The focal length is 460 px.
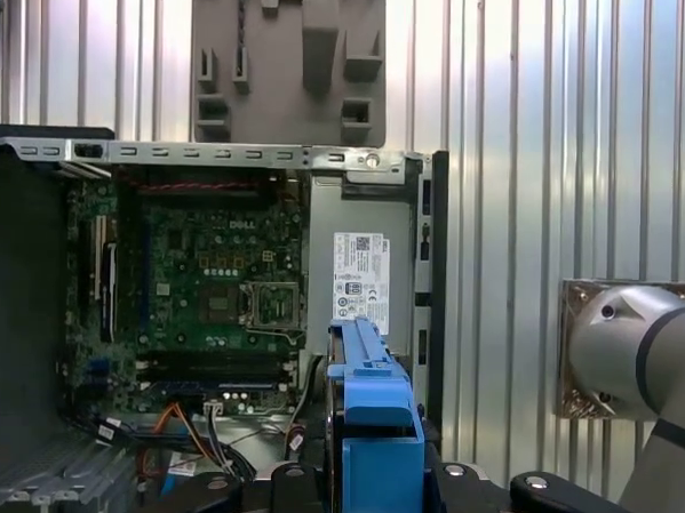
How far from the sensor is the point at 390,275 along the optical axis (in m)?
0.35

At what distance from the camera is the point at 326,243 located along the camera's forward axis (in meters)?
0.34

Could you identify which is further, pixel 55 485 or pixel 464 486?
pixel 55 485

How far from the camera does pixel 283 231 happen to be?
0.48m

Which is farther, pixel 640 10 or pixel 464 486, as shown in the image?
pixel 640 10

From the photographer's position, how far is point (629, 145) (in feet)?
1.74

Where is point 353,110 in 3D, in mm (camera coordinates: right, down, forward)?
(12, -153, 477)

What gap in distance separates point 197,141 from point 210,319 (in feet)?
0.64

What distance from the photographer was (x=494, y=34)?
0.52 m

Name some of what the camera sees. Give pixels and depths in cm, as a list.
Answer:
- disk (374, 422): 11.9 cm

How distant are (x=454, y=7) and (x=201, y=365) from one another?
48.7 centimetres

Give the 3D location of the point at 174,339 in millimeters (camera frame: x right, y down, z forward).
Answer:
(-178, 89, 475)

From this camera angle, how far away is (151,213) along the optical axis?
0.48 meters

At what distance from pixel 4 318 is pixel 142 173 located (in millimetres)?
163

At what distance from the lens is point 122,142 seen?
32.0cm

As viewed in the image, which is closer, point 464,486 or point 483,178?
point 464,486

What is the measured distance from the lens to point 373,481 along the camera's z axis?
0.12 metres

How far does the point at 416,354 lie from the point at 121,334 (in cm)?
27.9
